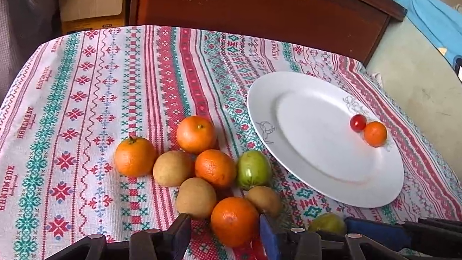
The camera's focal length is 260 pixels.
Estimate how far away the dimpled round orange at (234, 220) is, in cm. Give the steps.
Real size ≈ 3.4 cm
Edges: (232, 248), (236, 197)
Apparent size = √((236 − 232)² + (248 − 197)²) = 51 px
Depth = focal length × real size ÷ apparent size = 260 × 3.4 ÷ 51 = 17.3 cm
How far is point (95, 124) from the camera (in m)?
0.214
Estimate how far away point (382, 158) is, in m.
0.276
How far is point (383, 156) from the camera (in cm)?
27.8
